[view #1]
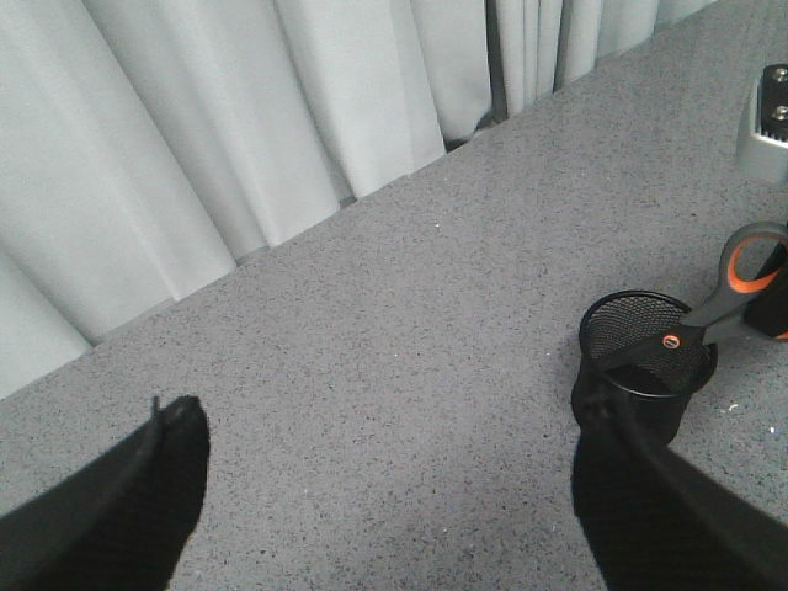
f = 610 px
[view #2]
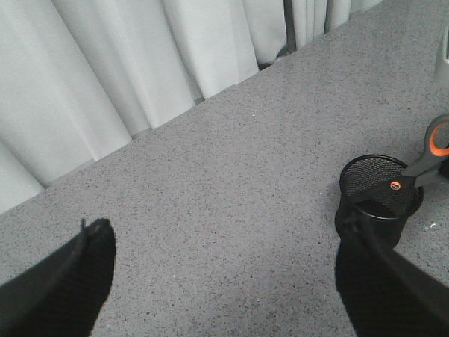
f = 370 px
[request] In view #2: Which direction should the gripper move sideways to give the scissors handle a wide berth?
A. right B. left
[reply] B. left
